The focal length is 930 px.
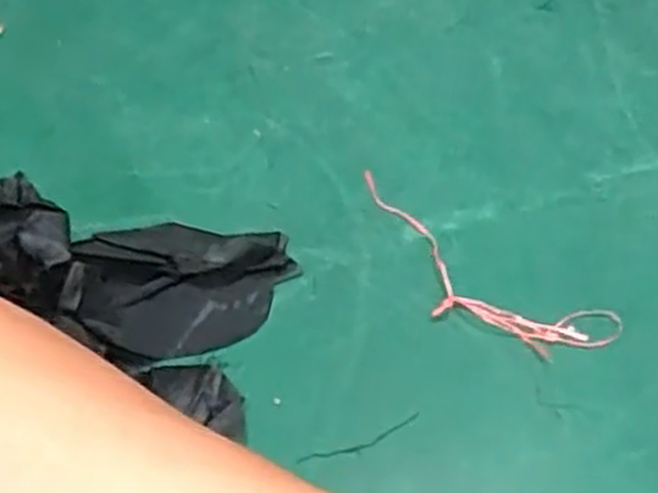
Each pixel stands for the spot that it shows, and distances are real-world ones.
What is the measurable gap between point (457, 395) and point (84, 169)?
0.563 metres

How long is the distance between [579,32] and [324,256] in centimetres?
59.0

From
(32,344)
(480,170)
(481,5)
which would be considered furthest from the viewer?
(481,5)

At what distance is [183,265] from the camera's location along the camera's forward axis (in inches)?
40.91

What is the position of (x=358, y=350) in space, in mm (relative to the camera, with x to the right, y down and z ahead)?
(34, 120, 1058)

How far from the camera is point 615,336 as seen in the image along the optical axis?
1.053m

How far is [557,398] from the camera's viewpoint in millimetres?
1016

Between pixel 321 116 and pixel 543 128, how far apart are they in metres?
0.306

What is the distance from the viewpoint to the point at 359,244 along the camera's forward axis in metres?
1.109

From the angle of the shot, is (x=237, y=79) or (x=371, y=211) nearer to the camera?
(x=371, y=211)

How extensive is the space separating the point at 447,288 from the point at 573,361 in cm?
16.4

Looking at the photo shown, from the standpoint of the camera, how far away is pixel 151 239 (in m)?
1.061

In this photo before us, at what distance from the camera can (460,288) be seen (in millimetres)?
1087

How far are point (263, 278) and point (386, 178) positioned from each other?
21.8cm

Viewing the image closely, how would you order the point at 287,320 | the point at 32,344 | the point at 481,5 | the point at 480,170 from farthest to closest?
1. the point at 481,5
2. the point at 480,170
3. the point at 287,320
4. the point at 32,344

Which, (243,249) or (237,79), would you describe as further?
(237,79)

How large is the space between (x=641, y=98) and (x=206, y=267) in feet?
2.293

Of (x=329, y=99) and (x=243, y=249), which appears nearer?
(x=243, y=249)

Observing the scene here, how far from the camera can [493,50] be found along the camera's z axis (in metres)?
1.360

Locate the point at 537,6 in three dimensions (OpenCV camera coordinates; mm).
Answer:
(319, -366, 1418)

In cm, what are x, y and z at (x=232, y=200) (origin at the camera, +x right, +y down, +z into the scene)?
(-12.2, -5.8, 117.2)

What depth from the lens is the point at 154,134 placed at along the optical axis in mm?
1241

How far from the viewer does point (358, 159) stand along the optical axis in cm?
119.4
